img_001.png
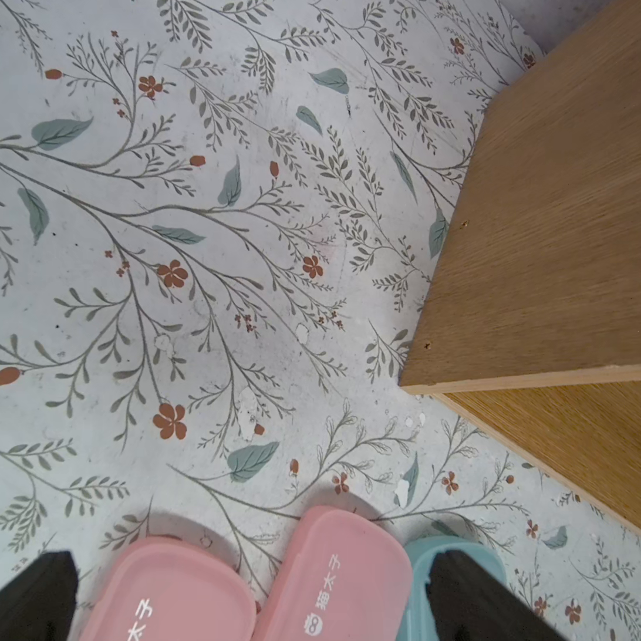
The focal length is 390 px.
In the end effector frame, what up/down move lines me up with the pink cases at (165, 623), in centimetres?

In the wrist view, the vertical jog that puts the tool tip in line with the pink cases at (165, 623) is 9.4 cm down.

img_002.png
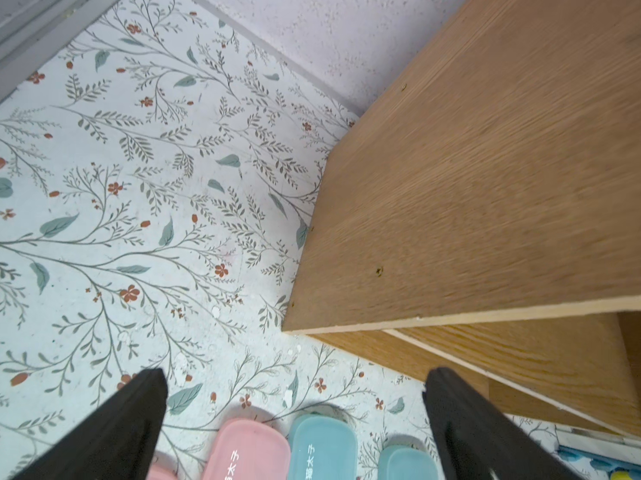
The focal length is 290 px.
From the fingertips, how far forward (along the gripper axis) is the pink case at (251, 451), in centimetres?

Along where the gripper points, the separation between its tips and the pink case at (251, 451) is 8.2 cm.

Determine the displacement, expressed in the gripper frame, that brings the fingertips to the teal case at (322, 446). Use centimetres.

Seen from the gripper's frame, the fingertips reach the teal case at (322, 446) by moving 1.8 cm to the right, 22.9 cm down and 9.7 cm forward.

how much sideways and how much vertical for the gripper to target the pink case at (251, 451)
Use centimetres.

In the plane normal to the approach direction, the tool must move to align with the pink case at (251, 451) by 4.7 cm to the left and 20.4 cm down.

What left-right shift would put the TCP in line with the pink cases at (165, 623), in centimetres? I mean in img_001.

Relative to the jaws, the side-to-side position of the pink cases at (165, 623) is 4.4 cm to the left.

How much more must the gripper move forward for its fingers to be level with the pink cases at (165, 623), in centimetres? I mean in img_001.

The axial distance from the jaws to the pink cases at (165, 623) is 4.3 cm.

